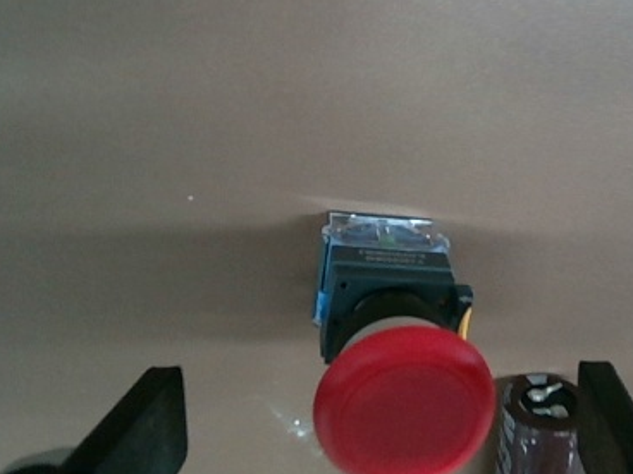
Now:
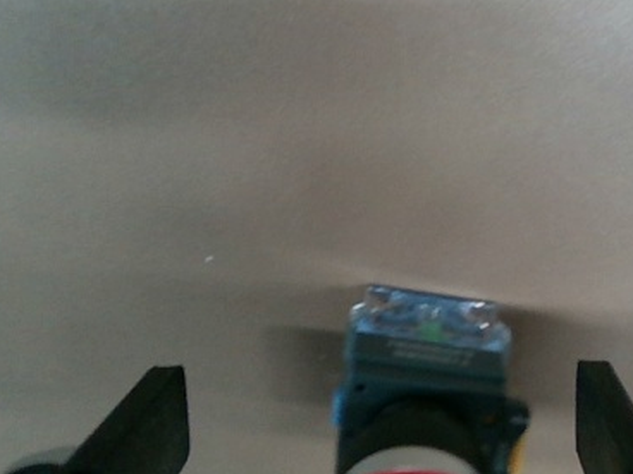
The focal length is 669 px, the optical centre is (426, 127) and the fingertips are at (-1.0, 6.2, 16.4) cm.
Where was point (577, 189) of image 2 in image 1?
[495, 125]
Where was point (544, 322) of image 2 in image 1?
[472, 232]
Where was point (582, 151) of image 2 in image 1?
[498, 95]
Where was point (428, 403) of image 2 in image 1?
[398, 291]
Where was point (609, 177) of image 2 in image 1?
[520, 115]
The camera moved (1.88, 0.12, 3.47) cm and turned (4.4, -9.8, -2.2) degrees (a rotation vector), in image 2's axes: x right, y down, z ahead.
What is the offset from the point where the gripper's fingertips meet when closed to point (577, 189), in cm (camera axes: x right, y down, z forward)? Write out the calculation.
In image 1: (495, 125)
Lens distortion: small
Corrected for the turn = (495, 125) rotated by (-4.4, 9.8, 2.2) degrees = (613, 182)
Parallax in x = 613 - 577 = 36 px
Pixels from centre = 613 - 426 = 187 px
Depth = (focal length * move right - pixels from centre * move ahead) / parallax = (669 * 1.88 - 187 * 3.47) / 36 = (1257.72 - 648.89) / 36 = 608.83 / 36 = 16.9 cm
Right of the camera = (x - centre x) * depth / focal length = (577 - 426) * 16.9 / 669 = 3.8 cm
Down from the camera = (y - centre y) * depth / focal length = (189 - 127) * 16.9 / 669 = 1.6 cm
From the fingertips = (right, down, depth) - fingertips = (3.8, 1.6, 16.9) - (-1.0, 6.2, 16.4) = (4.8, -4.6, 0.5) cm
Is that point where the fingertips would close? no
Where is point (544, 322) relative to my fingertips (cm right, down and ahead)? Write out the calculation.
In image 1: (472, 232)
Lens distortion: small
Corrected for the turn = (472, 232) rotated by (-4.4, 9.8, 2.2) degrees = (586, 293)
Parallax in x = 586 - 544 = 42 px
Pixels from centre = 586 - 426 = 160 px
Depth = (focal length * move right - pixels from centre * move ahead) / parallax = (669 * 1.88 - 160 * 3.47) / 42 = (1257.72 - 555.2) / 42 = 702.52 / 42 = 16.7 cm
Right of the camera = (x - centre x) * depth / focal length = (544 - 426) * 16.7 / 669 = 2.9 cm
Down from the camera = (y - centre y) * depth / focal length = (322 - 127) * 16.7 / 669 = 4.9 cm
From the fingertips = (right, down, depth) - fingertips = (2.9, 4.9, 16.7) - (-1.0, 6.2, 16.4) = (3.9, -1.3, 0.3) cm
Is that point where the fingertips would close? maybe
